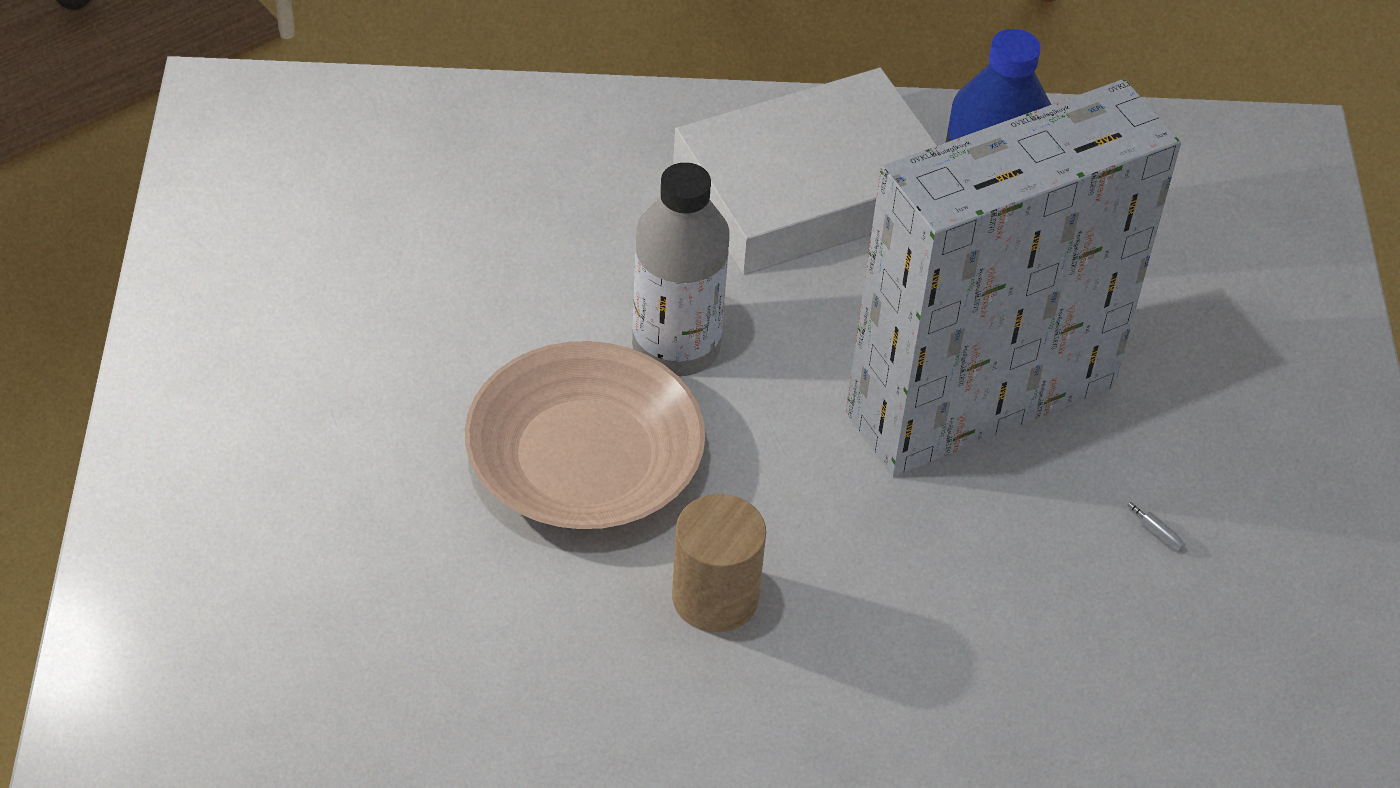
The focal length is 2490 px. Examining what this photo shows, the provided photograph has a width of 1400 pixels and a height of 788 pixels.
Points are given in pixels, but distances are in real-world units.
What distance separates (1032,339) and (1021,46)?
18.0 cm

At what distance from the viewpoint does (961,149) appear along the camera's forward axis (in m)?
1.411

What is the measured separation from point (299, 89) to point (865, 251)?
0.413 m

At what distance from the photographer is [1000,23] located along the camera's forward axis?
112.68 inches

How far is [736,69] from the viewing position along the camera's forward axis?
279.3cm

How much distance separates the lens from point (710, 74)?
2.786m

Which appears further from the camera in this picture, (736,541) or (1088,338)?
(1088,338)

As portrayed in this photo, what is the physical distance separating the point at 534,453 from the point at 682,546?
0.516 feet

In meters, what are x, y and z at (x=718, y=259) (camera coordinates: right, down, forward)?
(0.011, -0.082, 1.514)

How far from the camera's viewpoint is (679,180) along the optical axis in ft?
4.878

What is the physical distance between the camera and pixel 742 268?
1.639 meters

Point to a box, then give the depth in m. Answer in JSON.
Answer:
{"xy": [802, 165], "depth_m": 1.659}

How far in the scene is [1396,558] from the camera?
1.518 metres

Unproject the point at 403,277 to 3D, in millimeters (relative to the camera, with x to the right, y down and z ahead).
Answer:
(-194, -76, 1627)

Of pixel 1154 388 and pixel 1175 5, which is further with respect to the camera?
pixel 1175 5

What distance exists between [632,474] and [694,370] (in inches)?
3.67

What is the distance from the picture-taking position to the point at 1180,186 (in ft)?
5.619
